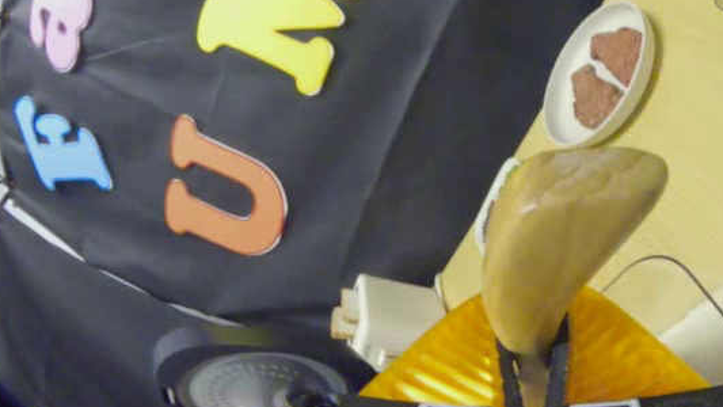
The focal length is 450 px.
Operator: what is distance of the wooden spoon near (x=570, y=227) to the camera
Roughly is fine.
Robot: 0.08 metres.
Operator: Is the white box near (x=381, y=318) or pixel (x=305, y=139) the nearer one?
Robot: The white box near (x=381, y=318).
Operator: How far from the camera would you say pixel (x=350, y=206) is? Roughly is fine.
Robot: 0.91 metres.
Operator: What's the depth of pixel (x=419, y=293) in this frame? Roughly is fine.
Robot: 0.75 metres.
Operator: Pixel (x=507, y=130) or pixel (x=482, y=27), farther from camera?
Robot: Pixel (x=507, y=130).
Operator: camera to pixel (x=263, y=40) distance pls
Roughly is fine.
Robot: 0.77 metres.
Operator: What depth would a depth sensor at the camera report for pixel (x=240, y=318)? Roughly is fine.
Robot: 1.14 metres.
